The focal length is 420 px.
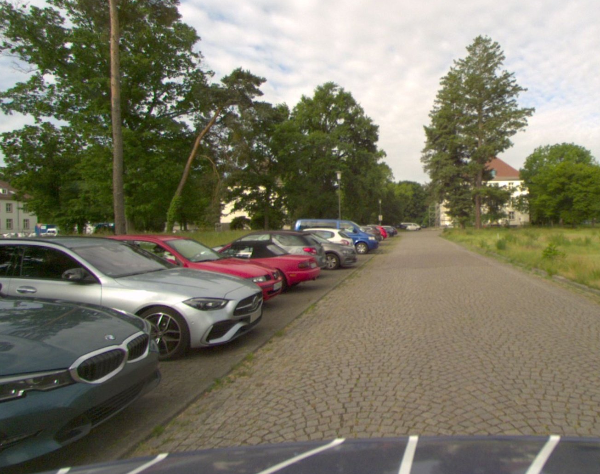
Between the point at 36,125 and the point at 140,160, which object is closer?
the point at 140,160

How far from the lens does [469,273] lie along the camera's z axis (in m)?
12.9

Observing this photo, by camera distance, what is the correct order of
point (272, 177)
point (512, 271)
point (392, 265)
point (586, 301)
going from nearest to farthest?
point (586, 301) < point (512, 271) < point (392, 265) < point (272, 177)

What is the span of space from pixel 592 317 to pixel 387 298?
14.1 ft

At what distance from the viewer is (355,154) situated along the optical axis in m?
70.1

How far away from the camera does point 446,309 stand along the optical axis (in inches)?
301

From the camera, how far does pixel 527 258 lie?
1476 cm

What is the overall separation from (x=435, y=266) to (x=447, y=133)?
49.5 meters

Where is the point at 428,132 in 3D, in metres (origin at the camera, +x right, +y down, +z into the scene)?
(19.75, -15.97, 60.55)

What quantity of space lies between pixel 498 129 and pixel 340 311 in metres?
57.1

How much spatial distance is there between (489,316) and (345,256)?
28.4 ft

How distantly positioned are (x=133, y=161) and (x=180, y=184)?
477cm

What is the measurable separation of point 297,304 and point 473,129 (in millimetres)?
57204

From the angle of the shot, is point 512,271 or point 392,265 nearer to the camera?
point 512,271

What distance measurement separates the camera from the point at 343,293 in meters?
11.0

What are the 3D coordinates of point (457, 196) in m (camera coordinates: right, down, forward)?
(23.73, -6.07, 58.92)

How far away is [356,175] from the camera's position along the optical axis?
71.3 meters

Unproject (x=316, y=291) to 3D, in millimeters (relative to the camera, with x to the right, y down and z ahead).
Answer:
(570, 1427, 11172)

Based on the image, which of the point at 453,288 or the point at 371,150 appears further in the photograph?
the point at 371,150

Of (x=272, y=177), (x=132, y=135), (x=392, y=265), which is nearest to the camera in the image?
(x=392, y=265)

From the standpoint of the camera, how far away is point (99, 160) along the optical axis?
4983 centimetres

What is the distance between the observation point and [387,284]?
11.5m

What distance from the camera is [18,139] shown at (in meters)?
71.8
